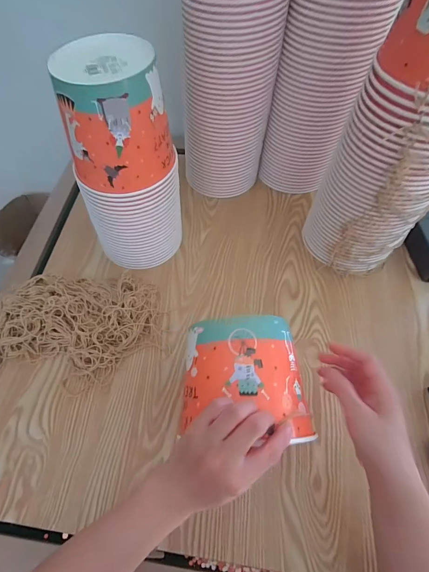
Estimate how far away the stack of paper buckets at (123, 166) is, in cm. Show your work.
Edge pixels: (93, 34), (151, 268)
Actual span ≈ 38.6 cm
Span in the image = sqrt((151 - 93)^2 + (268 - 34)^2) = 241 px
Focal length ≈ 300 px
Distance from the camera = focal length * actual span / span in the image = 300 * 38.6 / 241 = 48.0 cm
